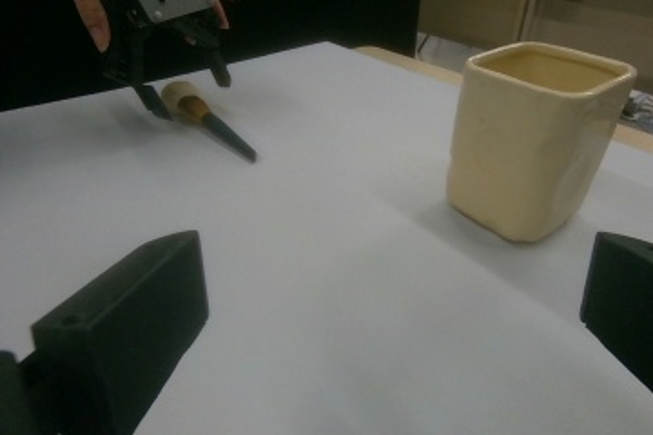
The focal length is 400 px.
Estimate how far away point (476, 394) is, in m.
0.191
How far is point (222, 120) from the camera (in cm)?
43.4
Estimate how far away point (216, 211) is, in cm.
30.8
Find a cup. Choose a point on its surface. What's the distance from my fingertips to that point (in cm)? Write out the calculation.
Where the fingertips would meet: pixel (386, 240), depth ≈ 11.2 cm
Cup: pixel (543, 93), depth ≈ 20.8 cm
Ahead = object depth - fingertip depth = 20.8 - 11.2 = 9.6 cm
Right of the fingertips ≈ 9.1 cm
Down from the fingertips ≈ -7.2 cm
Straight-line distance = sqrt(ahead^2 + right^2 + down^2) = sqrt(9.6^2 + 9.1^2 + (-7.2)^2) = 15.1 cm
